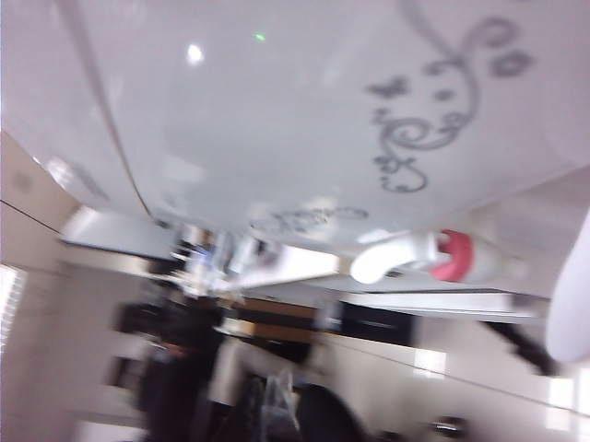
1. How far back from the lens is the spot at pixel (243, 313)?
8.6 feet
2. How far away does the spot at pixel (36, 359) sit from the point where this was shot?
11.9 feet
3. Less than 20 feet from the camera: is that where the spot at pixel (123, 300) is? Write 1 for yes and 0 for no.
1
